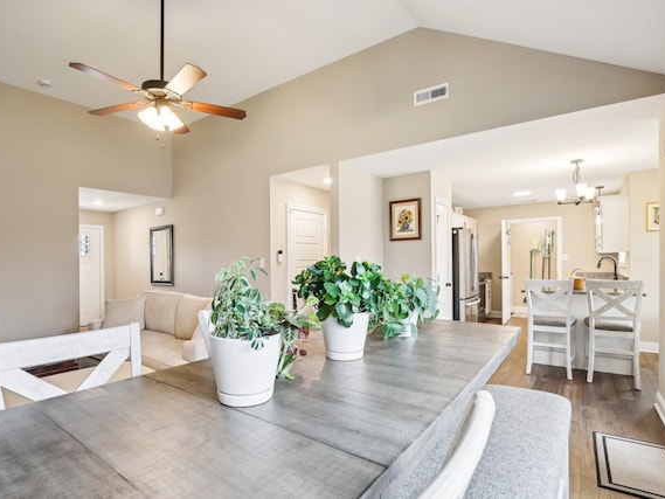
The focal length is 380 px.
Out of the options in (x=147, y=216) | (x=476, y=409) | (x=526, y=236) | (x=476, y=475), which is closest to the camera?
(x=476, y=409)

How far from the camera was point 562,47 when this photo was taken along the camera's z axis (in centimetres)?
284

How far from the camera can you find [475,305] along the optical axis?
5693 mm

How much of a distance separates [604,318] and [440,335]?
320 cm

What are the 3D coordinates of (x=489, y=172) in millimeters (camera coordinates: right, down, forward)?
(1970, -971, 4787)

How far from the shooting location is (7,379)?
3.46 feet

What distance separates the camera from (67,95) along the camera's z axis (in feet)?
15.5

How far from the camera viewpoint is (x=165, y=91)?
286 cm

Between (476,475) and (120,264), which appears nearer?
(476,475)

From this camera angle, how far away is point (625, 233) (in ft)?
17.7

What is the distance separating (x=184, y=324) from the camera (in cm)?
388

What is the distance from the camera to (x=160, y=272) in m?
6.29

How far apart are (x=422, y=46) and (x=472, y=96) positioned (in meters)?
0.76

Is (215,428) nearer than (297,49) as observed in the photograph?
Yes

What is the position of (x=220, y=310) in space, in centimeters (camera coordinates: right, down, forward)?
(-27, 15, 89)

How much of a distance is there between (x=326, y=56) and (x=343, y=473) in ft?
14.2

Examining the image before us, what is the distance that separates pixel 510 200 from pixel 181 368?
7.25 meters

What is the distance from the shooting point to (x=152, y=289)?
6.45m

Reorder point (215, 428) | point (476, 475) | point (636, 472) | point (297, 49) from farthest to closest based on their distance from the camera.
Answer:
1. point (297, 49)
2. point (636, 472)
3. point (476, 475)
4. point (215, 428)

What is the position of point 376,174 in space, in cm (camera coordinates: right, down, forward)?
(56, -95, 482)

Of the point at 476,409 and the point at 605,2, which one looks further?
the point at 605,2

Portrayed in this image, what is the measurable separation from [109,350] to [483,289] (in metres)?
6.96

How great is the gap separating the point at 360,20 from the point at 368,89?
2.11 feet
